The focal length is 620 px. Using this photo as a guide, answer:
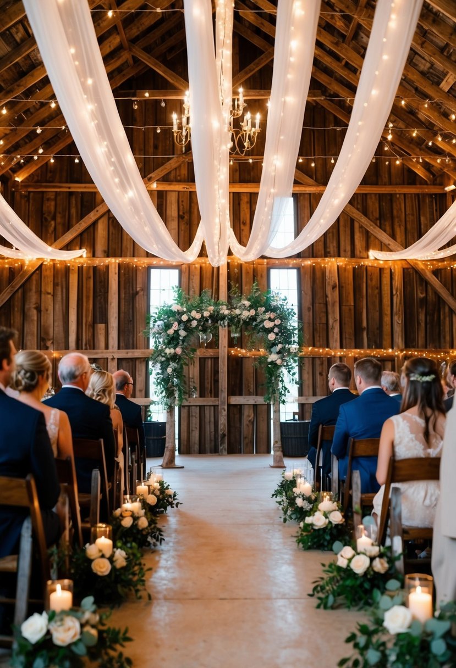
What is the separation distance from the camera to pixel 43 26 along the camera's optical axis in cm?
341

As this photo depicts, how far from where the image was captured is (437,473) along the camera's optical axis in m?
2.93

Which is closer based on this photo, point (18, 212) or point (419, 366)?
point (419, 366)

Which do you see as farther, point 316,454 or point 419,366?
point 316,454

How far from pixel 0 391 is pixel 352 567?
1.78 m

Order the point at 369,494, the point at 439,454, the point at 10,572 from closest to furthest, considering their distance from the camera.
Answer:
1. the point at 10,572
2. the point at 439,454
3. the point at 369,494

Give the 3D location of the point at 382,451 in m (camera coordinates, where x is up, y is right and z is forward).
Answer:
(-0.60, 0.79, 3.16)

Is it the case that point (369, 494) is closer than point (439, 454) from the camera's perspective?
No

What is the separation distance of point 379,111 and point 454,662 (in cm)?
373

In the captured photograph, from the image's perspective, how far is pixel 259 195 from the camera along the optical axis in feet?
20.4

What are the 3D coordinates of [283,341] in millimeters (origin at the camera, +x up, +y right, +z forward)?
(-109, 817, 9078)

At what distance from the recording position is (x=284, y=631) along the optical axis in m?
2.74

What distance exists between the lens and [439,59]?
7.85 meters

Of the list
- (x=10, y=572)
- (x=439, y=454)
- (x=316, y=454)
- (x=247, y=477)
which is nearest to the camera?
(x=10, y=572)

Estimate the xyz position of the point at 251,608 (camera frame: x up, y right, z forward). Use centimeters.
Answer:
(-135, 12, 304)

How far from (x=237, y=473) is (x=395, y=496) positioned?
5370 mm

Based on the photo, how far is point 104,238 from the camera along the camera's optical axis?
35.6ft

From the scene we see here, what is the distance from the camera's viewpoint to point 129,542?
3.88 meters

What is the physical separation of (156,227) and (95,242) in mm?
4488

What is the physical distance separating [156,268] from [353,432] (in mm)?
7578

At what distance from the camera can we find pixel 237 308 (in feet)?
31.0

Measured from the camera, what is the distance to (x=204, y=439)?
10633 mm

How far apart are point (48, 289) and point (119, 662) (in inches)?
359
